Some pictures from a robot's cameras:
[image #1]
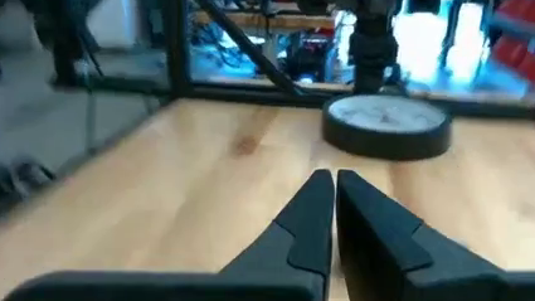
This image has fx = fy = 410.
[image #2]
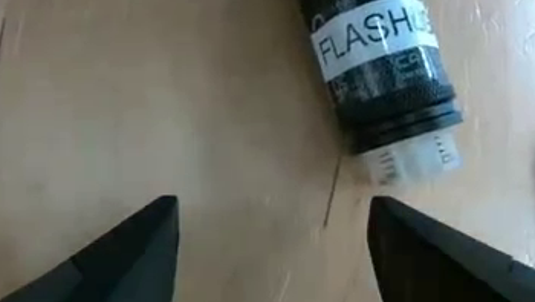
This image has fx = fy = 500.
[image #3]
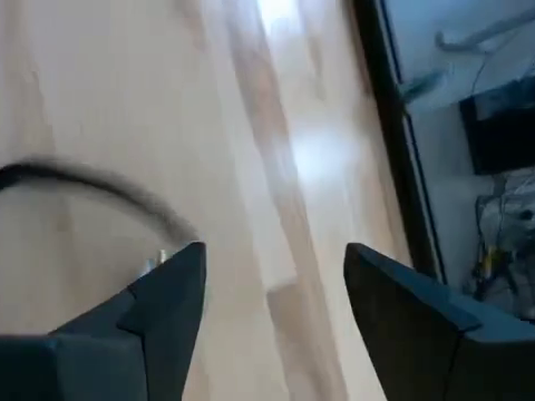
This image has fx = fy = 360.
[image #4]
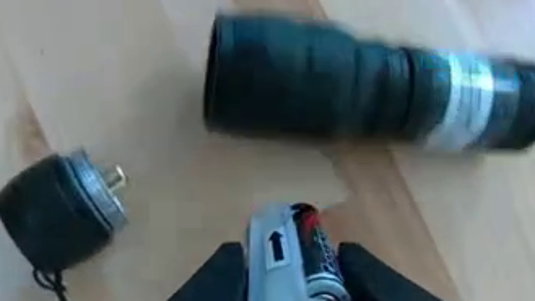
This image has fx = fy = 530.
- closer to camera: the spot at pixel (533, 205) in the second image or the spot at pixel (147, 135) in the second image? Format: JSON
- {"answer": "spot at pixel (147, 135) in the second image"}
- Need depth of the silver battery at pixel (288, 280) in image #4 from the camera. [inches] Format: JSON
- {"answer_in": 3.5}
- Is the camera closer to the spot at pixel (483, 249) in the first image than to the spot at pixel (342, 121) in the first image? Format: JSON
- {"answer": true}
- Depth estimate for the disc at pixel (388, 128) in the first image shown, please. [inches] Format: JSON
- {"answer_in": 21.3}
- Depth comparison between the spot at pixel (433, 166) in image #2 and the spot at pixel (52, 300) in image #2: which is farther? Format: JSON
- {"answer": "spot at pixel (433, 166) in image #2"}
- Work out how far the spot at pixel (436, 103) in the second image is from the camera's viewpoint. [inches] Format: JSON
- {"answer_in": 4.8}
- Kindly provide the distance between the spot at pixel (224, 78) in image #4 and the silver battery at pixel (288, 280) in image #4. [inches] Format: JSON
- {"answer_in": 2.3}
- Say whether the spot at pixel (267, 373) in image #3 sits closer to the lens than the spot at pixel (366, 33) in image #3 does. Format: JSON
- {"answer": true}
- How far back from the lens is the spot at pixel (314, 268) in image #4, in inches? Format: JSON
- {"answer_in": 3.6}
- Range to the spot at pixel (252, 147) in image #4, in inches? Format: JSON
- {"answer_in": 6.2}
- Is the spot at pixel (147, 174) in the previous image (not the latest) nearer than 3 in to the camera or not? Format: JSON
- {"answer": false}
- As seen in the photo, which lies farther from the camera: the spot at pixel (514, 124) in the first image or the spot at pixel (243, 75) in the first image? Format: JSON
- {"answer": "spot at pixel (243, 75) in the first image"}
